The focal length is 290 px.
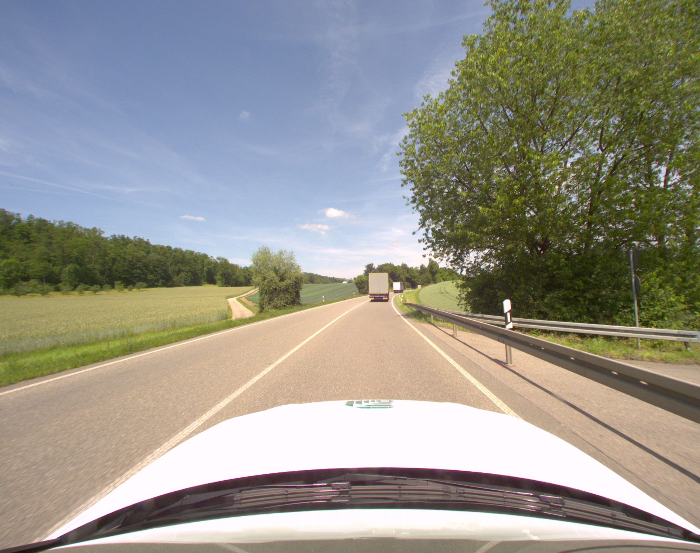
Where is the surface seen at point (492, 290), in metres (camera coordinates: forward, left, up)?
(13.37, -6.63, -0.65)

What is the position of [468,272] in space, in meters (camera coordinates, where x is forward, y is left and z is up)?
(16.36, -6.68, 0.21)

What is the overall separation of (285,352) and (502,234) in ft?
29.9

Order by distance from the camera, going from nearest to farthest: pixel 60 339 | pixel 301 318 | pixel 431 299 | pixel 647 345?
pixel 647 345 → pixel 301 318 → pixel 60 339 → pixel 431 299

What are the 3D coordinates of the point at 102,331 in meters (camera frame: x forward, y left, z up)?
(21.47, 17.29, -3.84)

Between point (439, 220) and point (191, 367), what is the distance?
1212 cm

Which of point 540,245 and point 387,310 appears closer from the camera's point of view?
point 540,245

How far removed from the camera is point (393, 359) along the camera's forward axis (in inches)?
247

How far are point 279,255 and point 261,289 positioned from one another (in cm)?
506

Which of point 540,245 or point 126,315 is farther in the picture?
point 126,315

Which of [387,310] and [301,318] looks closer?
[301,318]

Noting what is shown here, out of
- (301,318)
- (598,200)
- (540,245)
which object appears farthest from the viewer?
(301,318)

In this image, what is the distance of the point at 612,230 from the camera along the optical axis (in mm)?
9285

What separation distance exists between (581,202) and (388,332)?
898 centimetres

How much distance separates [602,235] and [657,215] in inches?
60.0

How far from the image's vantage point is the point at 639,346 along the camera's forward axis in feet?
27.5

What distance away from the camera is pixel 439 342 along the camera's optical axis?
27.1 ft

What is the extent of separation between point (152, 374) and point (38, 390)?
4.99 ft

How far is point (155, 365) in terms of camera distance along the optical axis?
6477mm

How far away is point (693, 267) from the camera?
10.3 meters

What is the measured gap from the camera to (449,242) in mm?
14588

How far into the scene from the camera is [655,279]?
9.37 metres

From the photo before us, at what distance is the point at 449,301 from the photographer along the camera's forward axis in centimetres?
5751
